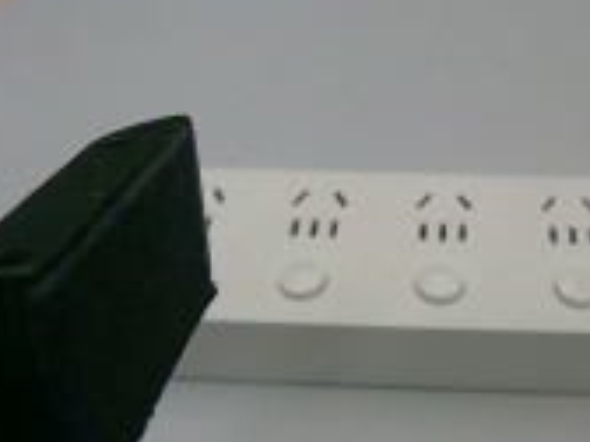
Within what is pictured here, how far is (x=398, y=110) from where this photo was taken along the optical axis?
1.132 ft

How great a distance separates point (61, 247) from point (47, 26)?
38.8 centimetres

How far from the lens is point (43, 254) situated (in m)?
0.077

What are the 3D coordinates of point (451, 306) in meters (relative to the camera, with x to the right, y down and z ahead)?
(0.047, 0.026, 0.223)

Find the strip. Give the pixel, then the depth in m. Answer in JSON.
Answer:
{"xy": [451, 282], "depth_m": 0.228}

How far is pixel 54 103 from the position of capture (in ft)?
1.254

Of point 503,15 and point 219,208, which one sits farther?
point 503,15

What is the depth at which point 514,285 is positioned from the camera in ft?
0.738

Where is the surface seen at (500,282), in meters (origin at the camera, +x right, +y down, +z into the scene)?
(0.063, 0.019, 0.227)

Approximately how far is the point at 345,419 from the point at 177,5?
282 millimetres

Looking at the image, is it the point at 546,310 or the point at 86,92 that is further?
the point at 86,92

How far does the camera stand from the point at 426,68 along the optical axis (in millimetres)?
367

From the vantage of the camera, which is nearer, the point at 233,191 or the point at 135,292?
the point at 135,292

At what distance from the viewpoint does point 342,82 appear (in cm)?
36.5

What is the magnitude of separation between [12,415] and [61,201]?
0.88 inches

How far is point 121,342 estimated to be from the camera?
88mm

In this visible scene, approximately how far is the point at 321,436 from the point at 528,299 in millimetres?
75

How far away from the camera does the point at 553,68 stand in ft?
1.161
